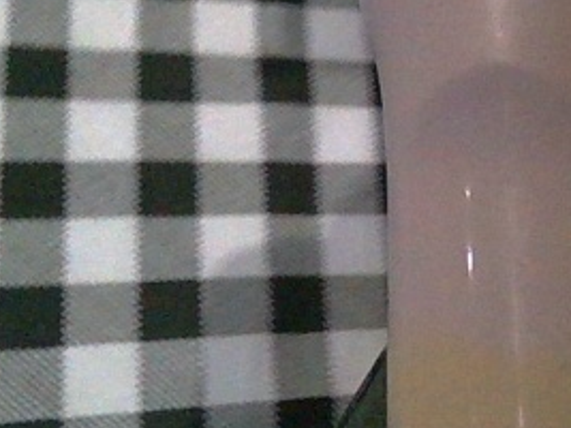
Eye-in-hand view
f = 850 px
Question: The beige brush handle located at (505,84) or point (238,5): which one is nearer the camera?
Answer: The beige brush handle located at (505,84).

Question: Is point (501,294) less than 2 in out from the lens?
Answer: No.

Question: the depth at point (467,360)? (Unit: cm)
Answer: 7.1 cm.

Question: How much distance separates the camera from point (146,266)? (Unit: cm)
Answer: 17.3 cm.

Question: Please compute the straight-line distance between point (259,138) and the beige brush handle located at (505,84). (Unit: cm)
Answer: 11.2 cm.

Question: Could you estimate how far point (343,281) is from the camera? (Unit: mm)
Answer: 176 mm.

